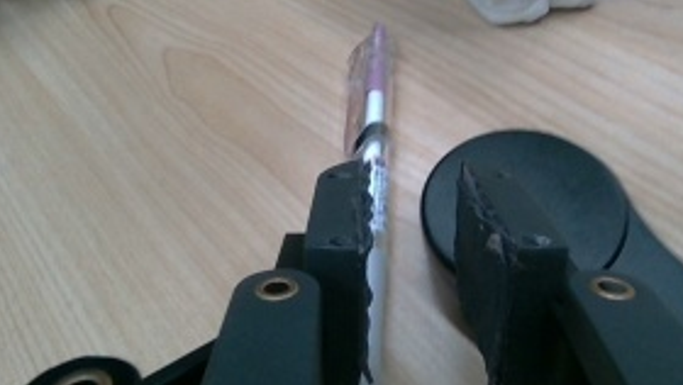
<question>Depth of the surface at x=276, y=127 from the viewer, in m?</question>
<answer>Roughly 0.183 m from the viewpoint.</answer>
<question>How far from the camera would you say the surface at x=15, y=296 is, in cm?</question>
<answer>About 16.5 cm.</answer>
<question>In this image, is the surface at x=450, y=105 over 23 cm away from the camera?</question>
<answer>No</answer>
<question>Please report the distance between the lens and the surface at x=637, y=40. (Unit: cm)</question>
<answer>Maybe 17.0 cm.</answer>
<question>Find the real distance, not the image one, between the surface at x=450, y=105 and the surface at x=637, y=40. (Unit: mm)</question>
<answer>Approximately 68 mm.</answer>
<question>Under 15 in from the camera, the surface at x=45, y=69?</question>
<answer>Yes</answer>
